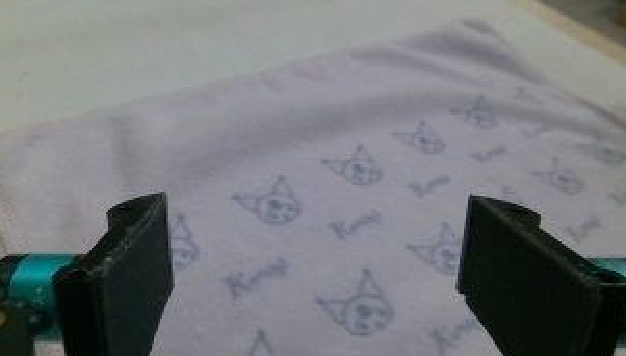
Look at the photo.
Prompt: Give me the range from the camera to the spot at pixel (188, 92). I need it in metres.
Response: It's 0.252 metres away.

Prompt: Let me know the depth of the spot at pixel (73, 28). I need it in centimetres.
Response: Looks like 27.0 centimetres.

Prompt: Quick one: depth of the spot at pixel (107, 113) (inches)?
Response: It's roughly 8.8 inches from the lens.

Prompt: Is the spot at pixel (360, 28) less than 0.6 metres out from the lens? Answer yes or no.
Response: yes

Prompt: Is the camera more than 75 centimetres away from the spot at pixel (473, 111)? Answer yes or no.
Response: no

